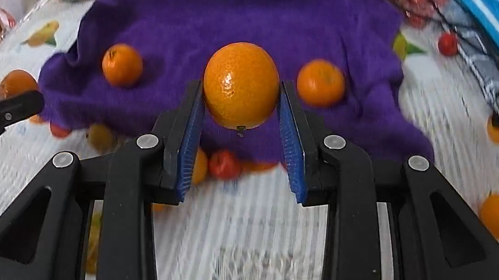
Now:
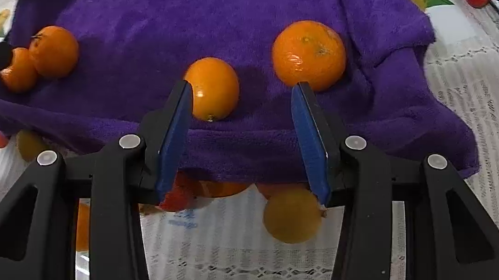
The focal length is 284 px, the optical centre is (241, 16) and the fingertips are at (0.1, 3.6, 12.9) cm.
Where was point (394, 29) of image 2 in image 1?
[378, 68]
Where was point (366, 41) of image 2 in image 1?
[359, 76]
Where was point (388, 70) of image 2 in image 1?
[371, 96]
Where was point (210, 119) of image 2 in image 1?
[240, 129]
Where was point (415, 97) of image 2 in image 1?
[388, 115]
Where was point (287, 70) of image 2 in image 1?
[306, 93]
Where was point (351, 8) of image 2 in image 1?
[351, 52]
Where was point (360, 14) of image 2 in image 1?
[356, 56]
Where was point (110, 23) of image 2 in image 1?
[168, 48]
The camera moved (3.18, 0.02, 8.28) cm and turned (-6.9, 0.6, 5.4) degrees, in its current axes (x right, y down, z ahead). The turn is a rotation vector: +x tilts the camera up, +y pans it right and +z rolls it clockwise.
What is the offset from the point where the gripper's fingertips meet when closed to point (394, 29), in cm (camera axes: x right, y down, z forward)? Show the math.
Match in image 1: (378, 68)
Lens distortion: too large to triangulate
Depth ≈ 13.7 cm
Right of the camera ≈ 8.2 cm
Down from the camera ≈ 0.7 cm
Offset = (right, down, depth) - fingertips = (8.2, 0.7, 13.7) - (0.1, 3.6, 12.9) = (8.1, -2.9, 0.8) cm
Between the fingers? no
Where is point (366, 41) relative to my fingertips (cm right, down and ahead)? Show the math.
Match in image 1: (359, 76)
Lens distortion: too large to triangulate
Depth ≈ 16.0 cm
Right of the camera ≈ 7.6 cm
Down from the camera ≈ 1.5 cm
Offset = (right, down, depth) - fingertips = (7.6, 1.5, 16.0) - (0.1, 3.6, 12.9) = (7.5, -2.1, 3.1) cm
Between the fingers? no
